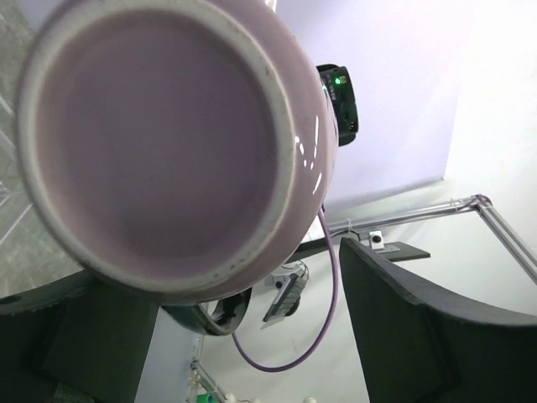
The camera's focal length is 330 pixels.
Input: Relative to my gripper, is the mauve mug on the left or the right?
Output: left
